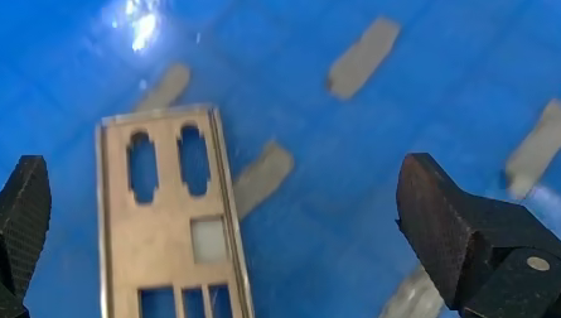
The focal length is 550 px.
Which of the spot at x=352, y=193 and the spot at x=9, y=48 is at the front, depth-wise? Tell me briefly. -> The spot at x=352, y=193, by the look of it.
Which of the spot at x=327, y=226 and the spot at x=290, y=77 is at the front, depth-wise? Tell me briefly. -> The spot at x=327, y=226, by the look of it.
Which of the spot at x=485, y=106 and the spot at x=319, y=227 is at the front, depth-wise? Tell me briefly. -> The spot at x=319, y=227, by the look of it.
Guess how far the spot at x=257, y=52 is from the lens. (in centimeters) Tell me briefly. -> That's 32.9 centimeters.
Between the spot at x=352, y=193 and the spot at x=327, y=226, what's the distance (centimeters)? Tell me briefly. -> Just about 2.2 centimeters.
